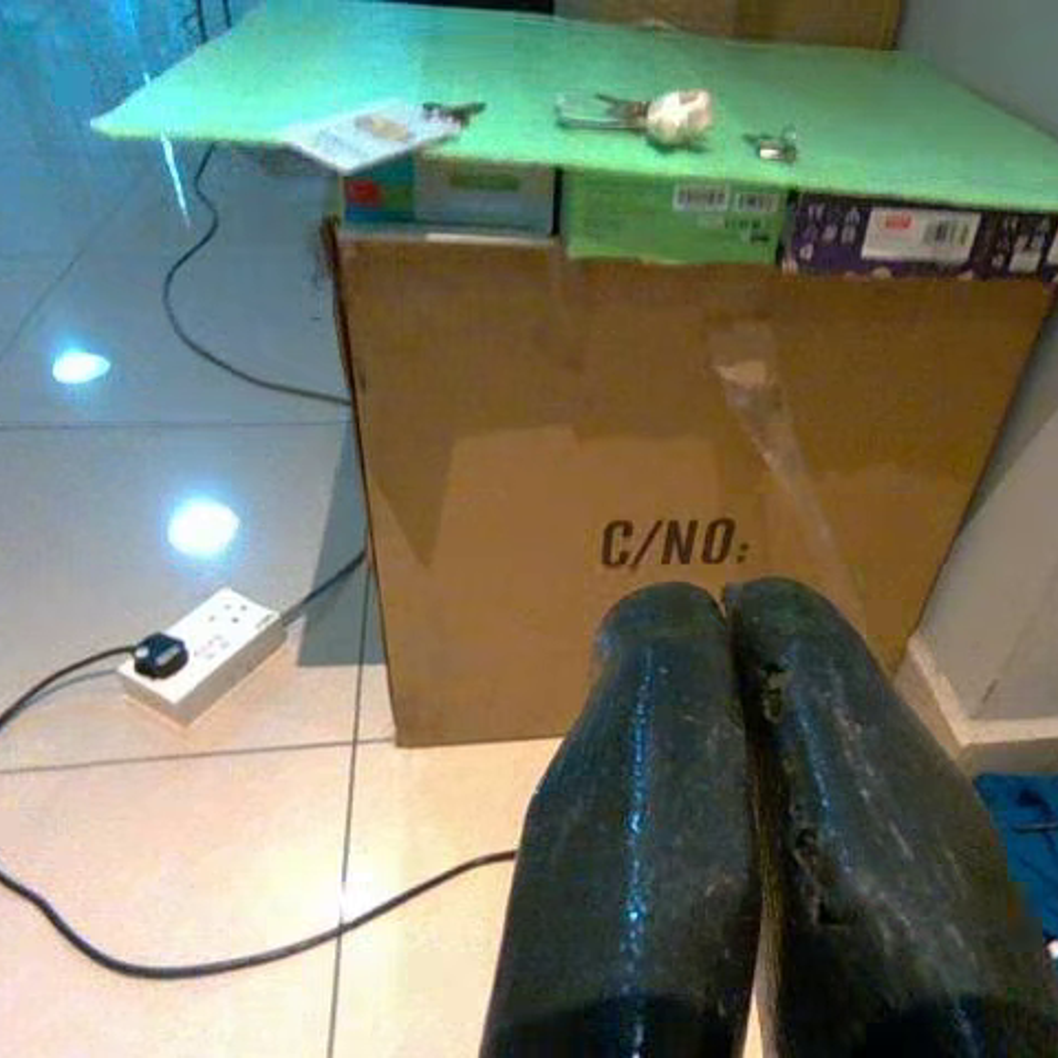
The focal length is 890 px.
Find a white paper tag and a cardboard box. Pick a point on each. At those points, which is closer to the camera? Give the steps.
White paper tag: at (942, 236), depth ≈ 54.4 cm
Cardboard box: at (558, 452), depth ≈ 65.8 cm
Depths: 54.4 < 65.8
Closer: white paper tag
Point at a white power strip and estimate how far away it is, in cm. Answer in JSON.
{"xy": [230, 633], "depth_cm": 90.3}
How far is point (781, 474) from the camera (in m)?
0.712
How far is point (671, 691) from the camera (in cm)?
6.9
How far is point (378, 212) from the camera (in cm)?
51.1
